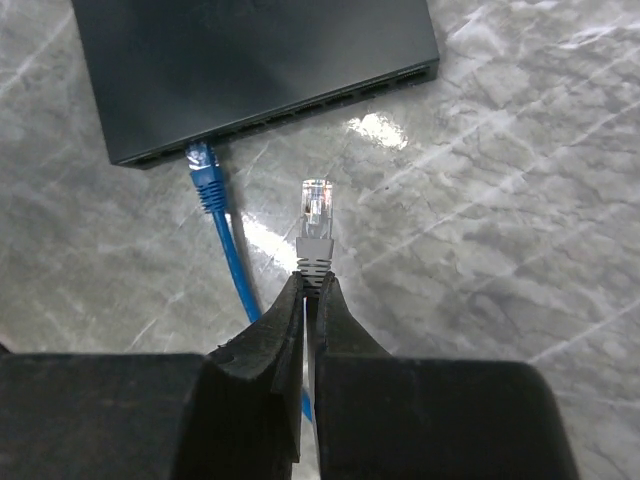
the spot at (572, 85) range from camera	17 centimeters
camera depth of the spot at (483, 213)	18 centimeters
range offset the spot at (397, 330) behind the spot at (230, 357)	12 centimeters
